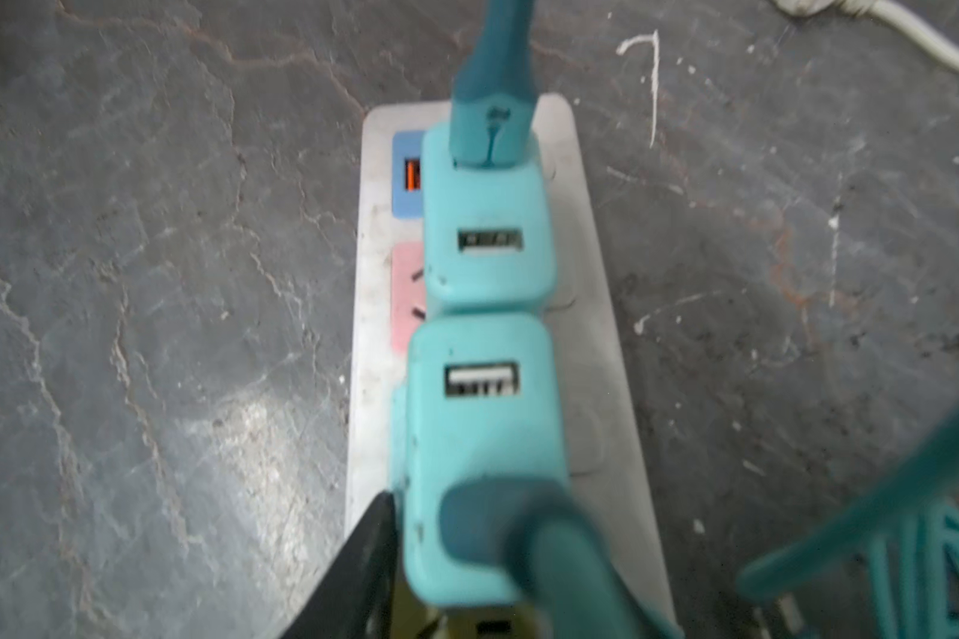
distance left right from fingers to the teal plug at column 493, row 94?
Answer:
Right by 5 mm
how much further does the gripper need to advance to be level with the teal plug at column 493, row 94
Answer:
14 mm
In the robot's wrist image, does the tool tip move up or down to aim at the teal plug at column 493, row 94?
Answer:
Up
